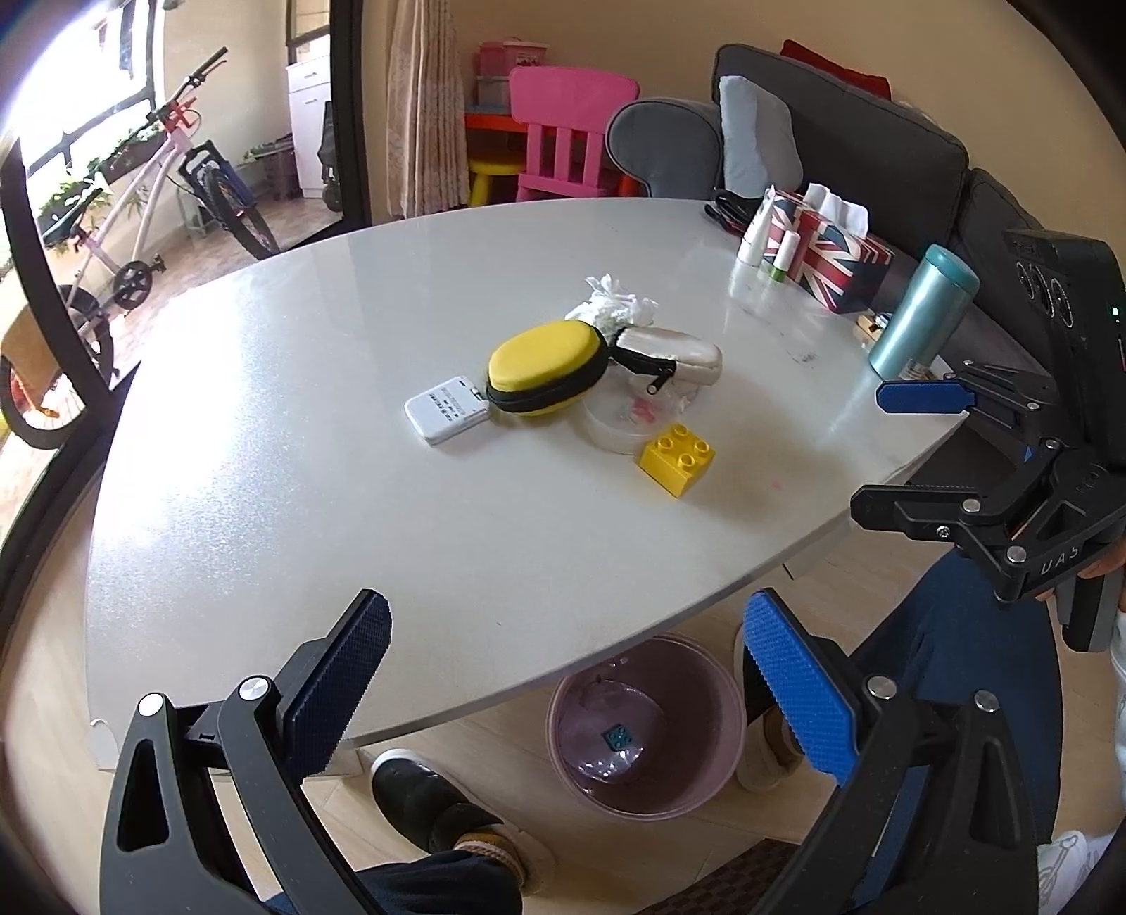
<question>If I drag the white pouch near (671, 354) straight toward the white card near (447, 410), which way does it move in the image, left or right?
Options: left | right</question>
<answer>left</answer>
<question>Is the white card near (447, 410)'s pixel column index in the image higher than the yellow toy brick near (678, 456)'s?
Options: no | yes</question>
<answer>no</answer>
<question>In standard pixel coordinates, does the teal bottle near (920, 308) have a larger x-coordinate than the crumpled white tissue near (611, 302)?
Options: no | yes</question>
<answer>yes</answer>
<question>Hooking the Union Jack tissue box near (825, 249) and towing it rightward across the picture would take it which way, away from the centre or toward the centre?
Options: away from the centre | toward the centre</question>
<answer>away from the centre</answer>
